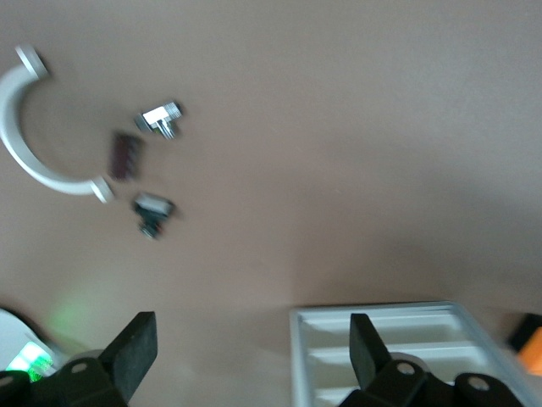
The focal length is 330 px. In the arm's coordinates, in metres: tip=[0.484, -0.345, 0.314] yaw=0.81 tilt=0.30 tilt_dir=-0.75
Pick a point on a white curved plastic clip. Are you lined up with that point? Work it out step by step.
White curved plastic clip: at (23, 75)
Where the gripper would land: (264, 164)
Gap right in the image ≈ -0.290 m
Gap up in the image ≈ 0.124 m
Image right, in the arm's axes = (cos(yaw), sin(yaw)) = (cos(0.81), sin(0.81)) = (0.689, 0.724)
Image up, in the arm's axes = (-sin(yaw), cos(yaw)) = (-0.724, 0.689)
Move = gap right · image right + gap up · image up = -0.290 · (0.689, 0.724) + 0.124 · (-0.724, 0.689) = (-0.290, -0.125) m
Target = tip + move = (0.484, -0.345) + (-0.290, -0.125) = (0.194, -0.470) m
Length of the move = √((-0.290)² + (-0.125)²) = 0.316 m
Lined up (within 0.02 m)? 0.316 ≥ 0.02, so no
